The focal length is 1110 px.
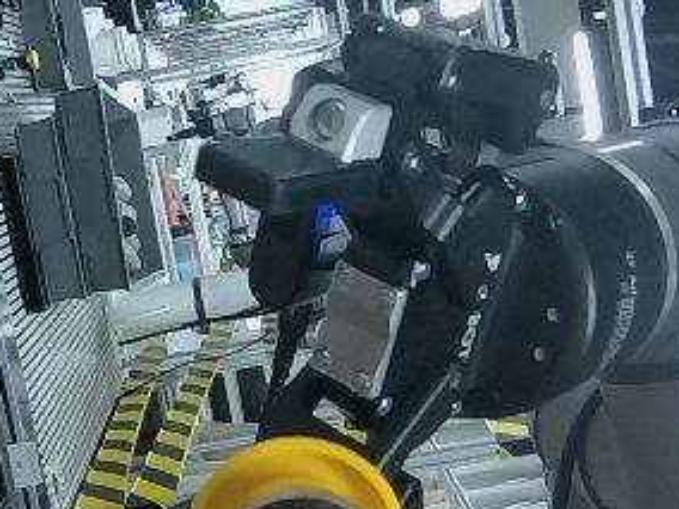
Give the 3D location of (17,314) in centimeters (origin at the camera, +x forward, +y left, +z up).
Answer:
(198.4, 58.7, -11.0)

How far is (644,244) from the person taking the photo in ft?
1.046

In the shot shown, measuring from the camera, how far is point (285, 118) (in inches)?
10.49

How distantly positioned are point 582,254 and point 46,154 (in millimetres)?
1902

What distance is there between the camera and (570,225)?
0.957ft

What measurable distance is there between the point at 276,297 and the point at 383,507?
0.164 m

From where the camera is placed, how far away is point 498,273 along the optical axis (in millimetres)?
277

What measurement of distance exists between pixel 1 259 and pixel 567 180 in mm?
1768

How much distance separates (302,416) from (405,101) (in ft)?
0.321

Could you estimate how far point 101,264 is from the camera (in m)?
2.115

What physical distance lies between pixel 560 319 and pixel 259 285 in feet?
0.385

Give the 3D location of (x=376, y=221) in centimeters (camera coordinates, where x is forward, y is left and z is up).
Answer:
(25.8, -0.8, 0.8)

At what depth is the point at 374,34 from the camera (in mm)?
262

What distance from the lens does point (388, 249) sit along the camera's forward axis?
26.8cm

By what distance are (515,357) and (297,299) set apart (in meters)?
0.081

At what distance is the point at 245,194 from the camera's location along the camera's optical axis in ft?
0.815

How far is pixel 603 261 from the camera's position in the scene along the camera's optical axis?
0.983 ft

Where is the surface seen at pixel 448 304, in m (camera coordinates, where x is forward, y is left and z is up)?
(0.272, -0.026, -0.012)
